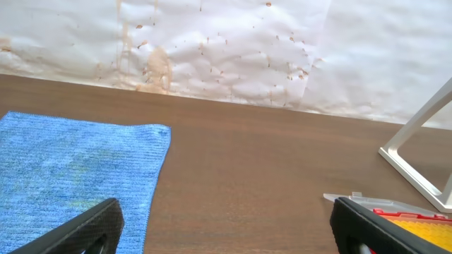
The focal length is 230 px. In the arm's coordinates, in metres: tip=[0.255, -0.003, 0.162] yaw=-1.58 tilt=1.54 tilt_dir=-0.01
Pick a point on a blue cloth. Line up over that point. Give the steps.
Blue cloth: at (75, 162)
Spot straight below the gripper: below the picture
Gap right in the picture ≈ -0.202 m
Gap up in the picture ≈ 0.186 m
Picture right, in the arm's axes = (cos(yaw), sin(yaw)) = (cos(-1.58), sin(-1.58)) = (-0.009, -1.000)
Picture up, in the arm's axes = (-sin(yaw), cos(yaw)) = (1.000, -0.009)
Move = gap right × picture right + gap up × picture up = -0.202 × (-0.009, -1.000) + 0.186 × (1.000, -0.009) = (0.188, 0.200) m
Target = tip + move = (0.255, -0.003) + (0.188, 0.200) = (0.443, 0.197) m
Length of the move = √(0.188² + 0.200²) = 0.274 m
Lined up before moving (within 0.02 m)? 0.274 ≥ 0.02, so no
